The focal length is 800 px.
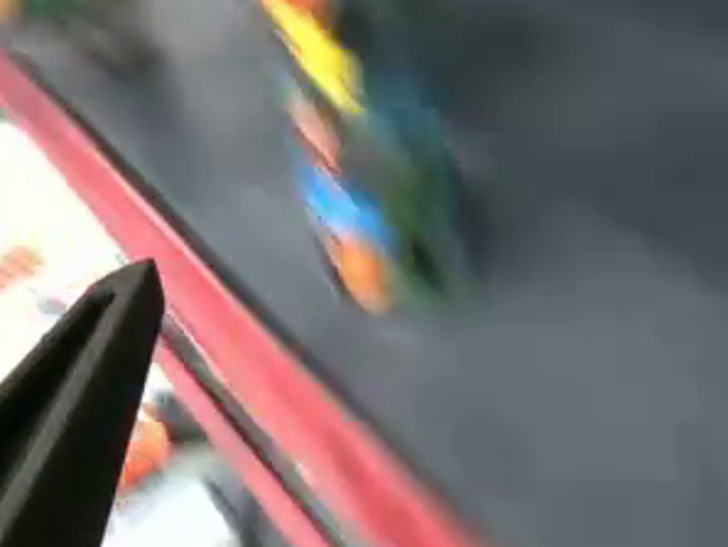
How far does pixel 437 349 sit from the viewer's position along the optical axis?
1.120 ft

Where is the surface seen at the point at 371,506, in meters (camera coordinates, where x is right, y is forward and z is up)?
(0.003, 0.313, -0.092)

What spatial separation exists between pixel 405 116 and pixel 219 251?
0.428 ft

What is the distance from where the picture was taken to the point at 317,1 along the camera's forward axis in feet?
0.886

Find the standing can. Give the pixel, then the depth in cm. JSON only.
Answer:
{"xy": [359, 143], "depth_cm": 31.3}

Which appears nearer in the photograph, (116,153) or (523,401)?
(523,401)

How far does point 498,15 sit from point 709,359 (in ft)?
0.890

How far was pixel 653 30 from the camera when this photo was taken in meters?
0.459

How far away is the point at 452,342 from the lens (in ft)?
1.123

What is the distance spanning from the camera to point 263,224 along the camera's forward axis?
40.6 centimetres

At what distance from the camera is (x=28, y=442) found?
0.305 ft

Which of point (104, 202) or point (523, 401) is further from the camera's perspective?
point (104, 202)

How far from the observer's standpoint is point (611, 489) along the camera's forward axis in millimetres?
284

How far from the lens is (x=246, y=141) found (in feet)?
1.496

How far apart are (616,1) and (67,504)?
1.521 feet

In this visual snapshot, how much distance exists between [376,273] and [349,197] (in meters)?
0.040

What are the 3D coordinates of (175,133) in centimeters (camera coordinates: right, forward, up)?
(-10.8, 47.4, 7.9)
